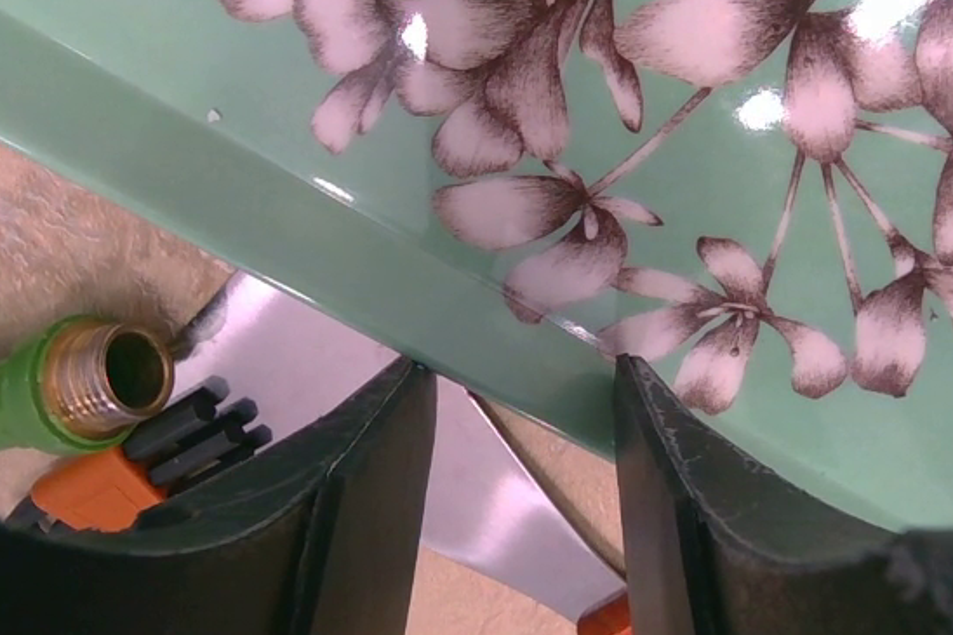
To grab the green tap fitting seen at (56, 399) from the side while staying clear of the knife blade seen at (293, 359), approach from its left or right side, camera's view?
Left
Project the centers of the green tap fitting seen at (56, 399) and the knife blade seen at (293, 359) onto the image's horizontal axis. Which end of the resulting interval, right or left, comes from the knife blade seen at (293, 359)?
Right
